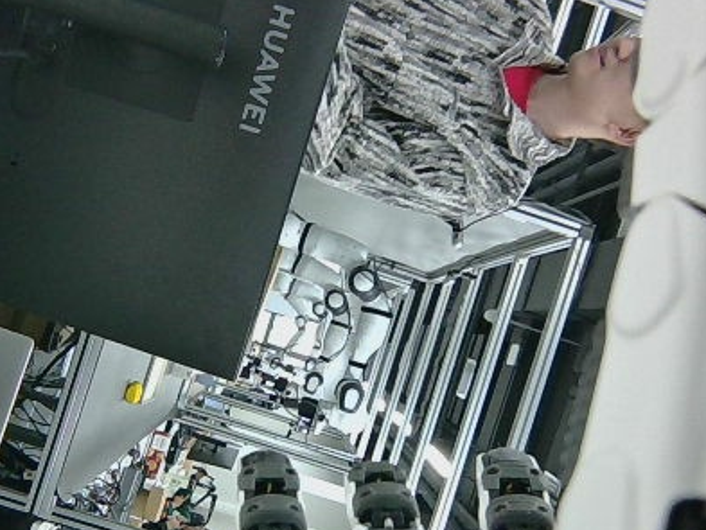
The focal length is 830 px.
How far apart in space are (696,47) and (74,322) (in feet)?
2.31

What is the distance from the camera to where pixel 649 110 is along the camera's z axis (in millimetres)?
112

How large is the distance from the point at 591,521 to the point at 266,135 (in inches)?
25.50

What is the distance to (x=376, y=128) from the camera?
4.488ft

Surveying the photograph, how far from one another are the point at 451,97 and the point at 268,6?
70.6 cm

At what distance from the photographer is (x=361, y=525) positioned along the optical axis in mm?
209

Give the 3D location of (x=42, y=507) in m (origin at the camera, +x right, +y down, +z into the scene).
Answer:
(-0.805, 0.627, 2.085)

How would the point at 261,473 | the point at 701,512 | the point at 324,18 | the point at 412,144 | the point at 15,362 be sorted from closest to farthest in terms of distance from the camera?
the point at 701,512
the point at 261,473
the point at 324,18
the point at 15,362
the point at 412,144

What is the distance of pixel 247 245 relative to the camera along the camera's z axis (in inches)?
28.34

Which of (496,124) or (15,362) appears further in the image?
(496,124)

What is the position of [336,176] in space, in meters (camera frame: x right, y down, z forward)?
(-0.028, -0.147, 1.418)

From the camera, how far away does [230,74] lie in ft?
2.34

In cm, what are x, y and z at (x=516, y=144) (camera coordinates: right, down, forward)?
(27.0, -19.8, 141.8)

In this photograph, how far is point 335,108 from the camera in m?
1.34

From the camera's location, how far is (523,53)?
4.600 feet

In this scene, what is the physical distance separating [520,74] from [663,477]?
1371mm

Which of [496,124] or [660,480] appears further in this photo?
[496,124]

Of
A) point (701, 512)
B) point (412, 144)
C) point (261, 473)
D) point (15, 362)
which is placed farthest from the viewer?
point (412, 144)

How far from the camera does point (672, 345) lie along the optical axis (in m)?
0.09

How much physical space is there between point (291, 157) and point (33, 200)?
23.6cm

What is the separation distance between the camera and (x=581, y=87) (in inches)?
52.38

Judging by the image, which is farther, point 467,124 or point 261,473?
point 467,124

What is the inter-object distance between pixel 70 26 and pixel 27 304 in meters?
0.25
